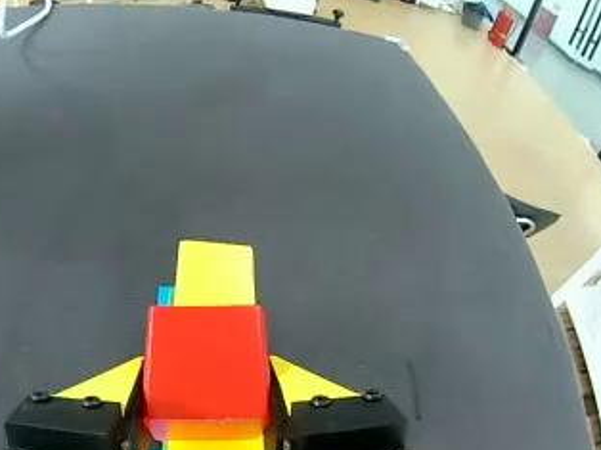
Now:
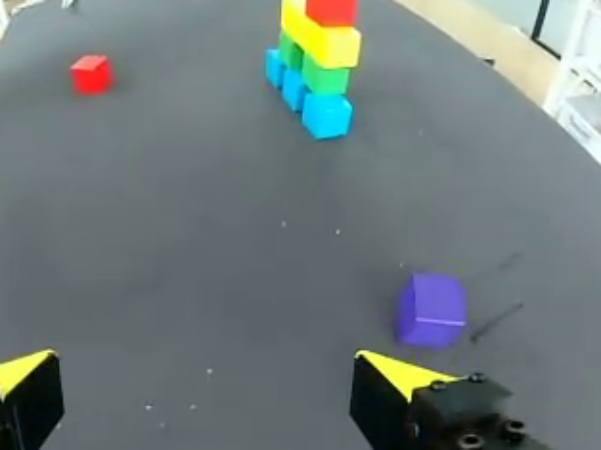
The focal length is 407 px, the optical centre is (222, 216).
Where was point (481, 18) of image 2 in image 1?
[555, 118]
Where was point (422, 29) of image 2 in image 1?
[485, 218]
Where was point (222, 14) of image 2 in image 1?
[185, 111]
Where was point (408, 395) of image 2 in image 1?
on the gripper
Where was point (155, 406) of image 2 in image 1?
out of view
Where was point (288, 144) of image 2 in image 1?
out of view
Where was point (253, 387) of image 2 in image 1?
out of view
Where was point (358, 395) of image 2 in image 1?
on the gripper
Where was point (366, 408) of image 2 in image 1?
on the gripper
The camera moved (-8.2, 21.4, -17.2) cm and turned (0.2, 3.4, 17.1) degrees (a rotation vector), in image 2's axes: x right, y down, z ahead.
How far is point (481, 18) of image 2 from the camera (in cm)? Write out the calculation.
In image 1: (555, 118)
Lens distortion: too large to triangulate
Estimated depth ≈ 255.6 cm
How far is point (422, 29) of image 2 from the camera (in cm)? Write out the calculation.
In image 1: (485, 218)
Lens distortion: too large to triangulate
Estimated depth ≈ 50.6 cm
